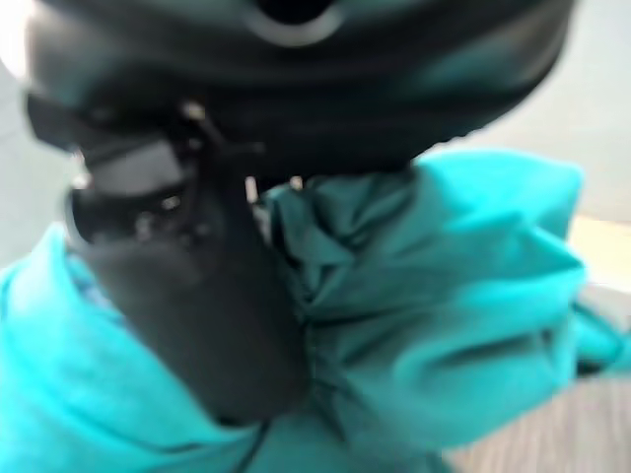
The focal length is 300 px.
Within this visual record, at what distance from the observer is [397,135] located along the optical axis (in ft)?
0.262

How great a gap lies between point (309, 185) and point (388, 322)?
55 mm

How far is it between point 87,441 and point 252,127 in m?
0.101

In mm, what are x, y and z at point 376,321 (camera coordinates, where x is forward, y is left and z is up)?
(102, -21, -26)

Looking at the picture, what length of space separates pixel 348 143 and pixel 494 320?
0.268 feet

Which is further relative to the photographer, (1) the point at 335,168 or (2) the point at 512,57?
(1) the point at 335,168

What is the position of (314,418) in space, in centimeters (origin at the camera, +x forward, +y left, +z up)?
(11.7, 0.0, -6.8)

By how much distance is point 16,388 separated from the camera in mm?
84

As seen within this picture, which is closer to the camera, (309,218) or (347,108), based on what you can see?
(347,108)

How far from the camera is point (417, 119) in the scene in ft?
0.242

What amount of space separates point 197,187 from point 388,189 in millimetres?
62

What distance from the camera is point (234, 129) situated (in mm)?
70

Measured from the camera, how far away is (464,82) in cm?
6.5

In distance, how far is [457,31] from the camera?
0.170 feet

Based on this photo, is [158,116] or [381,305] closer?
[158,116]

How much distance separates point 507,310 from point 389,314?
0.141 feet

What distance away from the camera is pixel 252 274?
3.05 inches

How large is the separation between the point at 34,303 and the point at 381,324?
109 millimetres

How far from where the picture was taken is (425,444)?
114 mm

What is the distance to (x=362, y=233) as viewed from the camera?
10.0cm

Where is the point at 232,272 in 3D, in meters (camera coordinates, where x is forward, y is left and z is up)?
(0.073, 0.020, -0.006)
